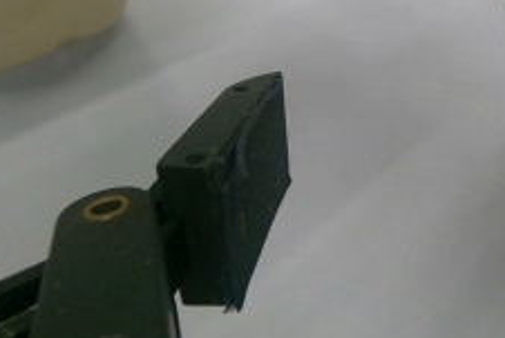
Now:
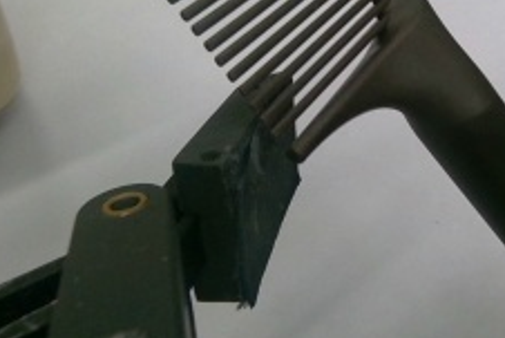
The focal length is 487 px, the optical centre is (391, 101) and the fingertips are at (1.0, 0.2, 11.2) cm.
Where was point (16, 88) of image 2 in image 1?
[123, 11]
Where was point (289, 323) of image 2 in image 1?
[342, 197]
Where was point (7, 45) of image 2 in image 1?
out of view
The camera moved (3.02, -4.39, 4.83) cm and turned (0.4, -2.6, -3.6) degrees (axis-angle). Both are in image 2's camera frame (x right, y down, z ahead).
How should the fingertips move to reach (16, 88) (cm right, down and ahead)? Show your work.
Same point in image 1: (123, 11)
Lens distortion: small
Corrected for the turn = (123, 11) rotated by (-0.4, 2.6, 3.6) degrees = (157, 1)
Parallax in x = 157 − 16 = 141 px
Pixels from centre = 157 − 391 = -234 px
Depth = (focal length × move right − pixels from centre × move ahead) ÷ parallax = (487 × 3.02 − (-234) × 4.83) ÷ 141 = (1470.74 − (-1130.22)) ÷ 141 = 2600.96 ÷ 141 = 18.4 cm
Right of the camera = (x − centre x) × depth ÷ focal length = (16 − 391) × 18.4 ÷ 487 = -14.2 cm
Down from the camera = (y − centre y) × depth ÷ focal length = (88 − 101) × 18.4 ÷ 487 = -0.5 cm
From the fingertips = (right, down, depth) − fingertips = (-14.2, -0.5, 18.4) − (1.0, 0.2, 11.2) = (-15.2, -0.7, 7.2) cm
Would closing now pinch that exact spot? no
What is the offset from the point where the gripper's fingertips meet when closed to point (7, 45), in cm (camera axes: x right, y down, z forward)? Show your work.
Same point in image 1: out of view, so can't triangulate
Estimated depth ≈ 16.1 cm
Right of the camera = (x − centre x) × depth ÷ focal length = (7 − 391) × 16.1 ÷ 487 = -12.7 cm
Down from the camera = (y − centre y) × depth ÷ focal length = (45 − 101) × 16.1 ÷ 487 = -1.9 cm
From the fingertips = (right, down, depth) − fingertips = (-12.7, -1.9, 16.1) − (1.0, 0.2, 11.2) = (-13.7, -2.1, 4.9) cm
Would closing now pinch that exact spot? no
